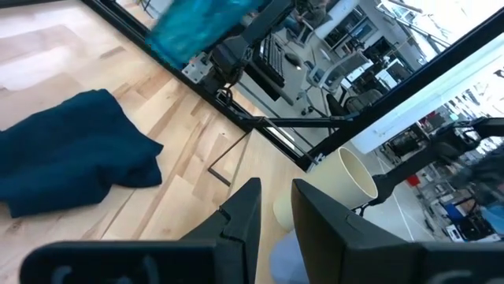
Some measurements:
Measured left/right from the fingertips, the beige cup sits 10.0 centimetres to the right.
